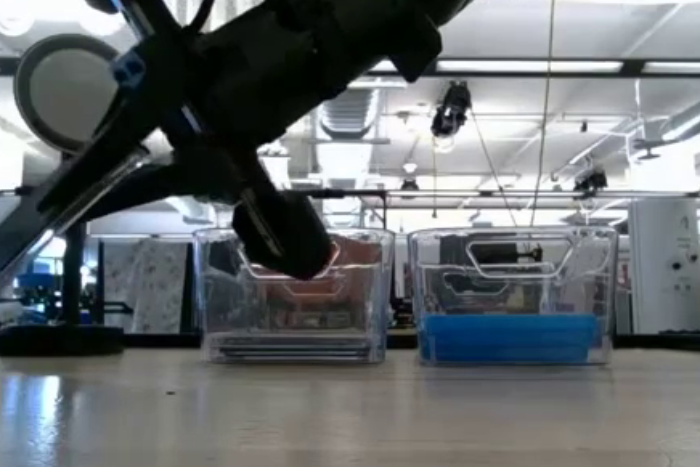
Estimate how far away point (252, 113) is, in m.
0.24
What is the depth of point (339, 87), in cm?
25.6
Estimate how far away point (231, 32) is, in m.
0.22
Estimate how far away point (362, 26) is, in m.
0.26
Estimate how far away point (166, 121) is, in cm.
30.8
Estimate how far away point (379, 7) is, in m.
0.26
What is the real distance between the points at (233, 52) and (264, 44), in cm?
1.7
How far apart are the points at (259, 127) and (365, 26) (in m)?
0.08
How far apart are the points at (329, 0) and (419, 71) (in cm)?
7.2
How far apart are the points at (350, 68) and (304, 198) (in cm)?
7.2
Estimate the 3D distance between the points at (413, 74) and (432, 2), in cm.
4.3
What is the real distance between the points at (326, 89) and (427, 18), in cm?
7.5
